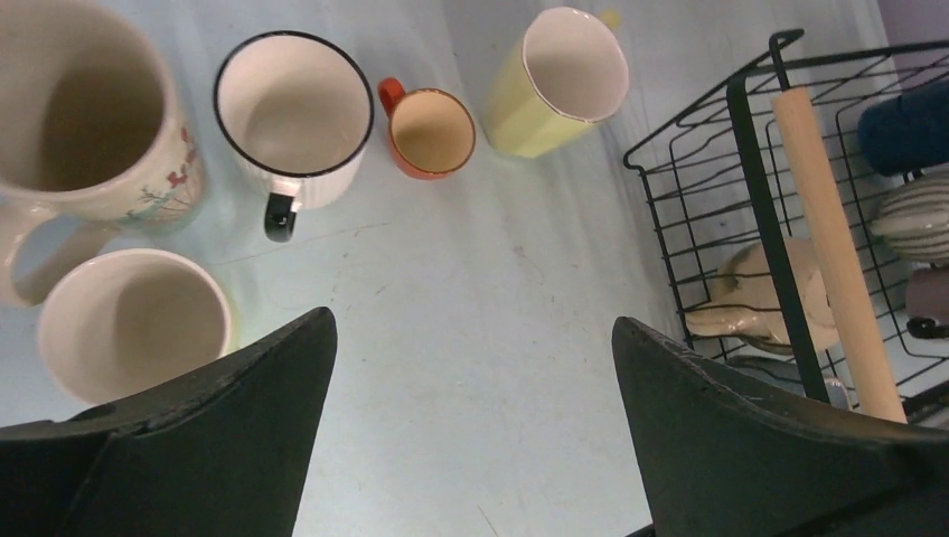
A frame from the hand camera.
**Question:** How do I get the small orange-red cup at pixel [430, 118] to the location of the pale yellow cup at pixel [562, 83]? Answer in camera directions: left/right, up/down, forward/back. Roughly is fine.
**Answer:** Right 10 cm / up 3 cm / forward 0 cm.

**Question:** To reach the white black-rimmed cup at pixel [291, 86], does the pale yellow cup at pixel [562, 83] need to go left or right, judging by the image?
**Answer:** Left.

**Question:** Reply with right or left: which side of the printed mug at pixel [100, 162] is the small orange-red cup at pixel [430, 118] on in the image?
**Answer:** Right.

